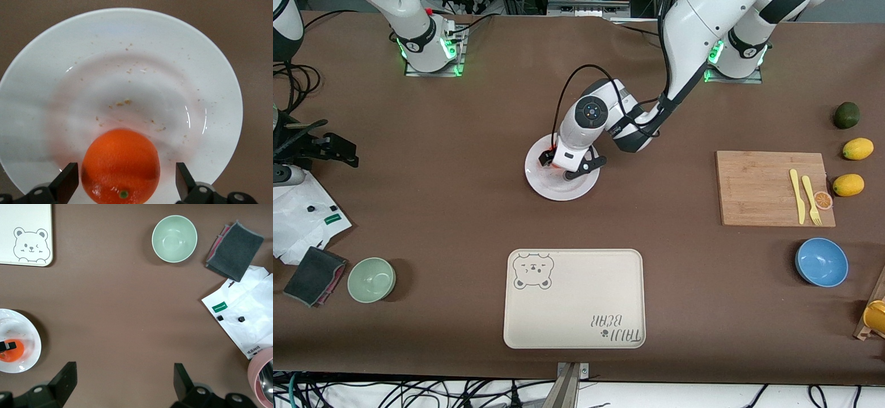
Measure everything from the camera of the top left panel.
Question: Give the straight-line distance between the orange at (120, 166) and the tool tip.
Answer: 3.5 centimetres

